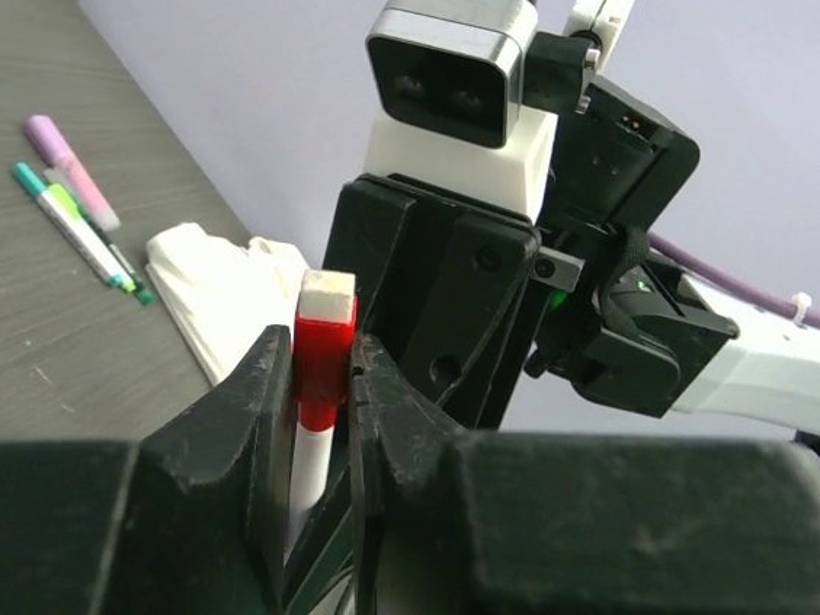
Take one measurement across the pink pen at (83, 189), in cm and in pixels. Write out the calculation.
Real span ≈ 11.9 cm
Opposite edges: (31, 116), (112, 230)
Span in pixels = √((112 - 31)² + (230 - 116)²) = 140 px
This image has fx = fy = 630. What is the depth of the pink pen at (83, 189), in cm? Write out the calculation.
Distance from the camera = focal length · real span / span in pixels = 630 · 11.9 / 140 = 53.5 cm
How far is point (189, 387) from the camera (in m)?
0.507
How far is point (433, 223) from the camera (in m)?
0.189
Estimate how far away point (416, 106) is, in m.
0.191
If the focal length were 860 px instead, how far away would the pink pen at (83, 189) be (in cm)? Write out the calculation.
Distance from the camera = focal length · real span / span in pixels = 860 · 11.9 / 140 = 73.1 cm
